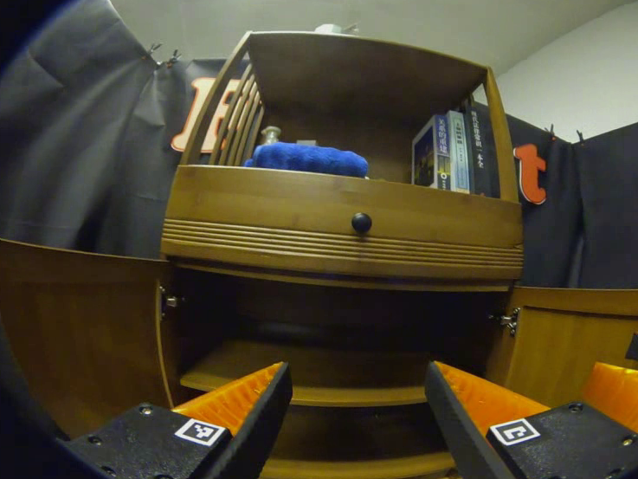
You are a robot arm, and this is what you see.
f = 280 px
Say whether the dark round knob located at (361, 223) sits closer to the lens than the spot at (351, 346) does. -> Yes
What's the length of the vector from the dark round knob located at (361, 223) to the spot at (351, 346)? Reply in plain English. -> Taking depth into account, the dark round knob located at (361, 223) and the spot at (351, 346) are 0.405 meters apart.
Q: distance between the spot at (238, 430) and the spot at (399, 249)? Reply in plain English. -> The spot at (238, 430) and the spot at (399, 249) sit about 0.251 meters from each other.
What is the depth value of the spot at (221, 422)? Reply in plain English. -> The distance between the lens and the spot at (221, 422) is 0.085 meters.
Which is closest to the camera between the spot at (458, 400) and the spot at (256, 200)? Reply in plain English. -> Looking at the spot at (458, 400) and the spot at (256, 200), what sits nearer the lens is the spot at (458, 400).
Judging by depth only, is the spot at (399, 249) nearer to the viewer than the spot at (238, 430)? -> No
